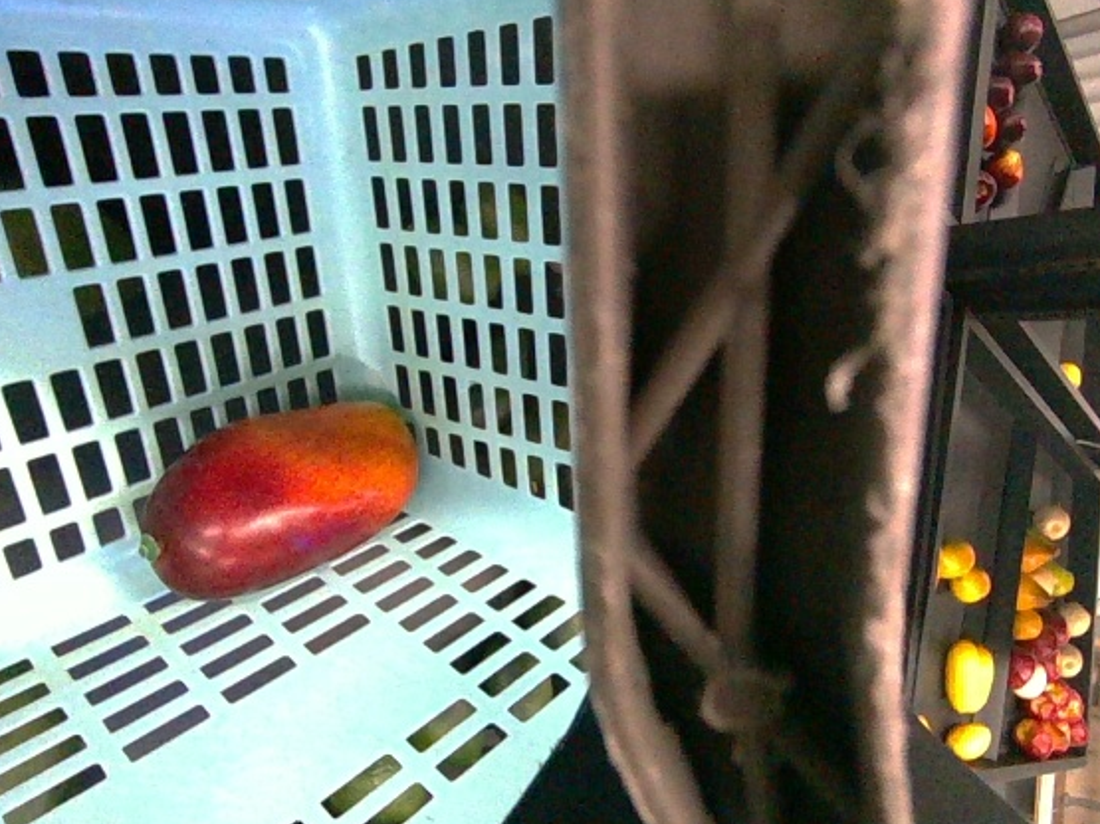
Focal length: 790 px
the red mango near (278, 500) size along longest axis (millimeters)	105
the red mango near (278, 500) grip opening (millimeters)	60
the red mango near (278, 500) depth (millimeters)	281
